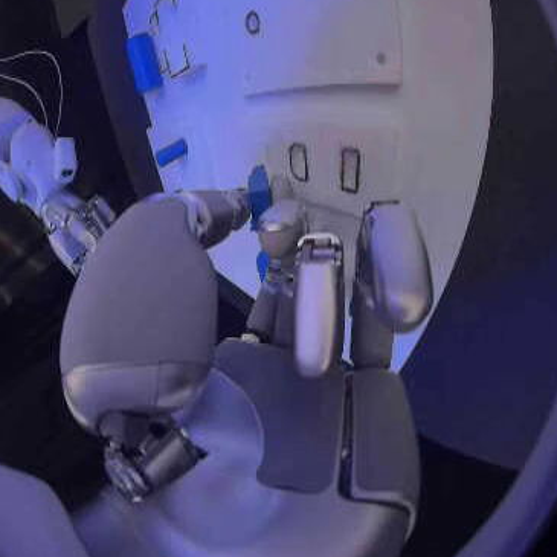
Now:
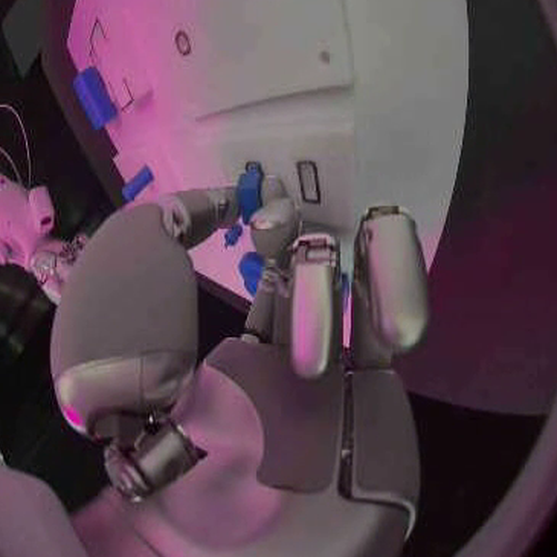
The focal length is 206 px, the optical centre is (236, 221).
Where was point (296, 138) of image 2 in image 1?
[345, 125]
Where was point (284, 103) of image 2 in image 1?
[338, 93]
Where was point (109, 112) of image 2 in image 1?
[155, 78]
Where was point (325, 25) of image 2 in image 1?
[384, 32]
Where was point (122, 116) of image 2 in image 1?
[167, 86]
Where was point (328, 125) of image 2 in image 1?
[375, 119]
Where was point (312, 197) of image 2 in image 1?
[349, 186]
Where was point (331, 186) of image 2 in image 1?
[370, 177]
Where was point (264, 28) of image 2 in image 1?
[332, 24]
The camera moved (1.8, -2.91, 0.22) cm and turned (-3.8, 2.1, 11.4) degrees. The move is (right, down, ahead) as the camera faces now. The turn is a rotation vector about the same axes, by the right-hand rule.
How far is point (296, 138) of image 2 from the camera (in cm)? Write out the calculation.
Match in image 1: (345, 125)
Lens distortion: too large to triangulate
Depth by eye ≈ 10.7 cm
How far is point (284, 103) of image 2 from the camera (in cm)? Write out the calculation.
Match in image 1: (338, 93)
Lens distortion: too large to triangulate
Depth by eye ≈ 10.3 cm
